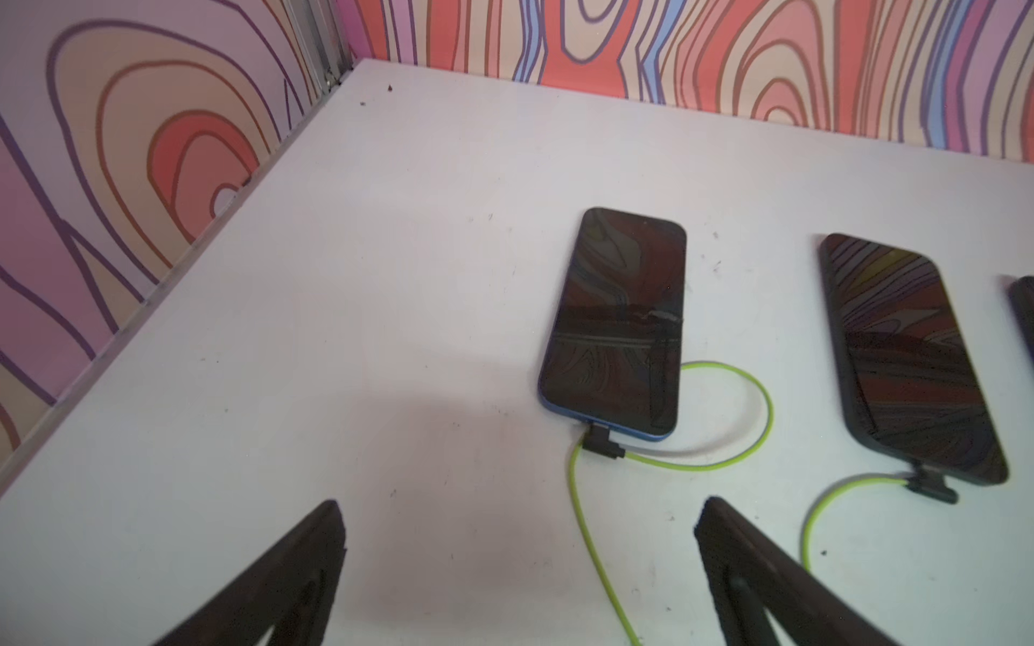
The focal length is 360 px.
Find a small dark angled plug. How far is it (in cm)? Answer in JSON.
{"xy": [600, 443], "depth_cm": 17.5}
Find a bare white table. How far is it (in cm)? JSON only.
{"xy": [391, 281], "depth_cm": 22.5}
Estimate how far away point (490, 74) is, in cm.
39.8
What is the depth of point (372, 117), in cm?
32.1
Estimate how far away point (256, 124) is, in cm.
32.2
